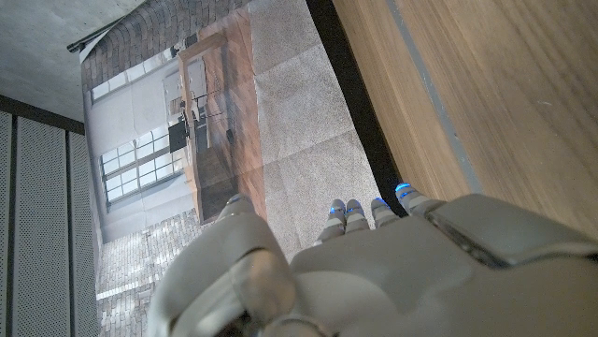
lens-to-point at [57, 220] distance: 106 centimeters.
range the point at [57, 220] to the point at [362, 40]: 158 centimeters.
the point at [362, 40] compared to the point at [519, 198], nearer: The point at [519, 198].
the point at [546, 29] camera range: 12 centimeters.
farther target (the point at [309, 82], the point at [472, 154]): The point at [309, 82].
